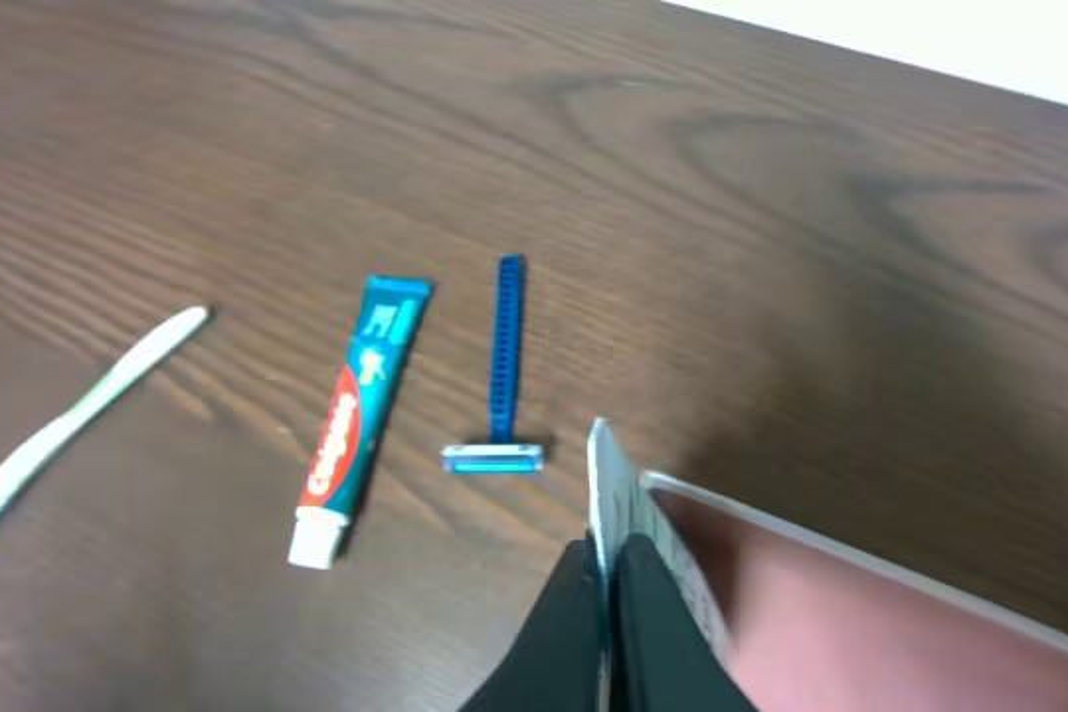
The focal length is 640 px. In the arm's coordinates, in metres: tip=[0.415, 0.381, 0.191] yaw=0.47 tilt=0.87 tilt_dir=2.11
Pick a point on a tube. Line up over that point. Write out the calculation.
Tube: pixel (396, 297)
Going straight down, the gripper lands at: (644, 632)
Error right in the image ≈ -0.123 m
Error up in the image ≈ 0.157 m
Image right, in the arm's axes = (cos(yaw), sin(yaw)) = (cos(0.47), sin(0.47)) = (0.892, 0.453)
Image up, in the arm's axes = (-sin(yaw), cos(yaw)) = (-0.453, 0.892)
Move = error right * image right + error up * image up = -0.123 * (0.892, 0.453) + 0.157 * (-0.453, 0.892) = (-0.181, 0.084) m
New position = tip + move = (0.415, 0.381) + (-0.181, 0.084) = (0.234, 0.465) m
Distance to move = sqrt((-0.181)^2 + 0.084^2) = 0.200 m
Lined up to begin with (within 0.02 m)? 0.200 >= 0.02, so no
